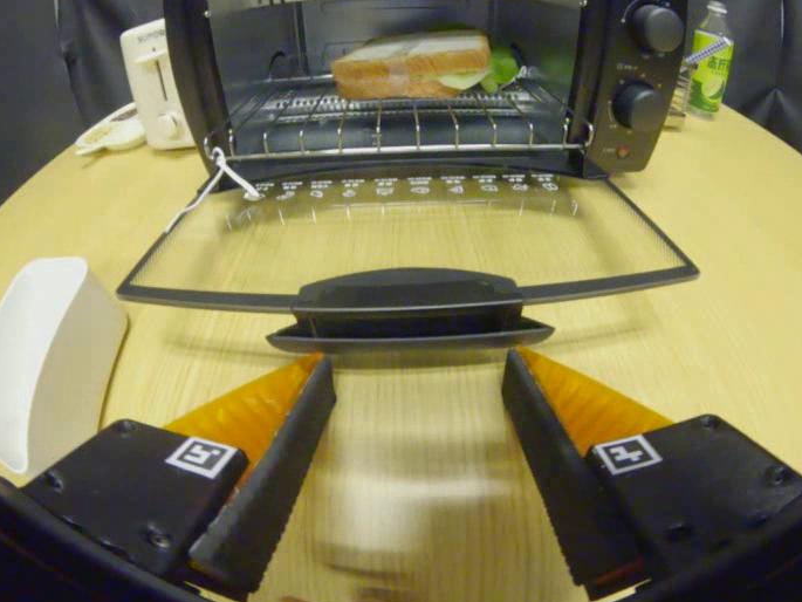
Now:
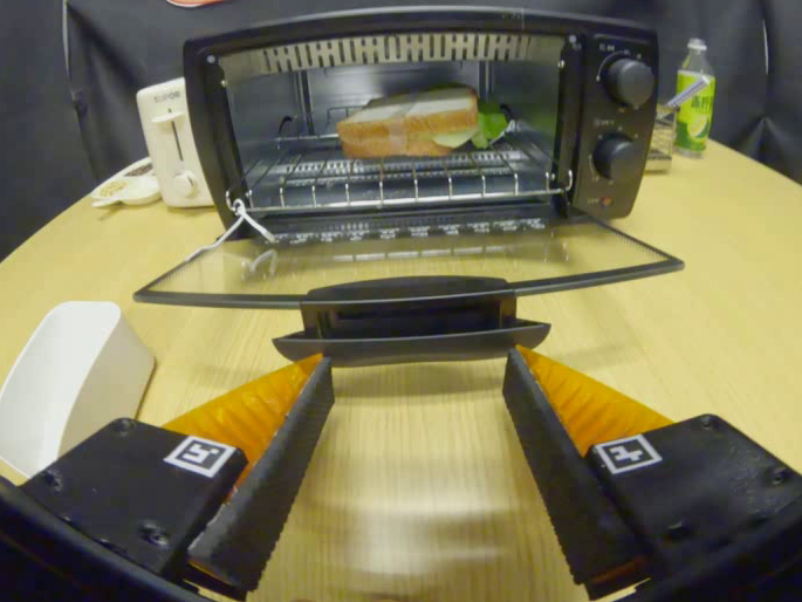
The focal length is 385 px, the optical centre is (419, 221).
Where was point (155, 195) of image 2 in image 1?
[138, 138]
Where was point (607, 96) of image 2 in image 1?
[631, 40]
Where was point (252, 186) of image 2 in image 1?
[237, 127]
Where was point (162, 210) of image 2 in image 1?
[145, 153]
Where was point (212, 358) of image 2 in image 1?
[186, 321]
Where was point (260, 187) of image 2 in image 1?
[247, 127]
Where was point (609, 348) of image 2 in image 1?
[622, 314]
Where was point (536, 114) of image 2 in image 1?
[551, 59]
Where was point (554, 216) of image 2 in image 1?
[567, 169]
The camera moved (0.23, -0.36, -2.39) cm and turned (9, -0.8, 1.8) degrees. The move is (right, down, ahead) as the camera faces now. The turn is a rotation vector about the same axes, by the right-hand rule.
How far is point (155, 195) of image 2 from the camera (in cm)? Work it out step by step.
Same point in image 1: (138, 138)
Lens distortion: too large to triangulate
Estimated depth ≈ 41.7 cm
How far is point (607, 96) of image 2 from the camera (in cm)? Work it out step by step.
Same point in image 1: (631, 40)
Lens distortion: too large to triangulate
Estimated depth ≈ 23.2 cm
